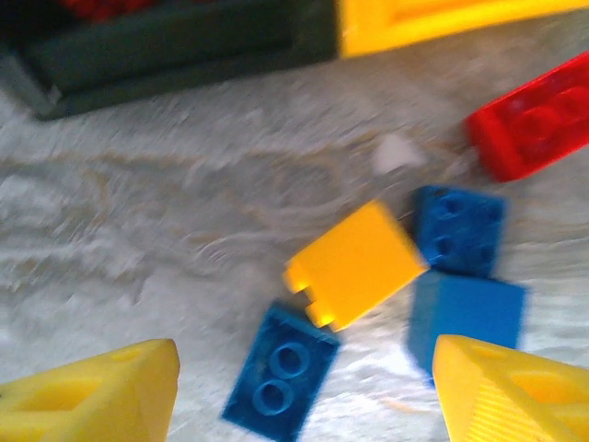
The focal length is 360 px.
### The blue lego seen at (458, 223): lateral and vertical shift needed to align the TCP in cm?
6 cm right / 1 cm up

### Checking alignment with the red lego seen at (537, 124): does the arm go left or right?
right

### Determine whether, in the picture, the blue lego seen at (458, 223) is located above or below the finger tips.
above

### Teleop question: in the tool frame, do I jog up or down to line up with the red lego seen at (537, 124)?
up

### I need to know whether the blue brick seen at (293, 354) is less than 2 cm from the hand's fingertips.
no

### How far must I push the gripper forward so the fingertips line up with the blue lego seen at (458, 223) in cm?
6 cm

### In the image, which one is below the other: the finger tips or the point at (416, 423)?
the point at (416, 423)

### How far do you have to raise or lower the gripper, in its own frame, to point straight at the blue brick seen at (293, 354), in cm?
4 cm down

